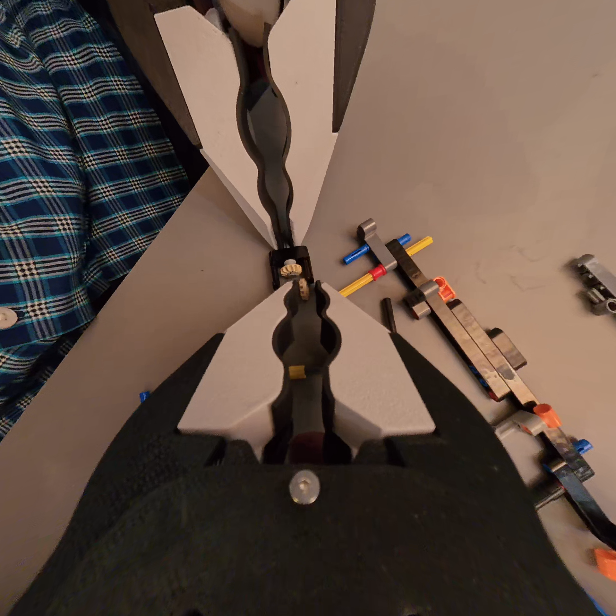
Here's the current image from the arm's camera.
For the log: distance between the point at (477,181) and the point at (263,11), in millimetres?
141 millimetres
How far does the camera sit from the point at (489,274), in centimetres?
15.0 centimetres
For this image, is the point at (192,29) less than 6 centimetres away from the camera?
no
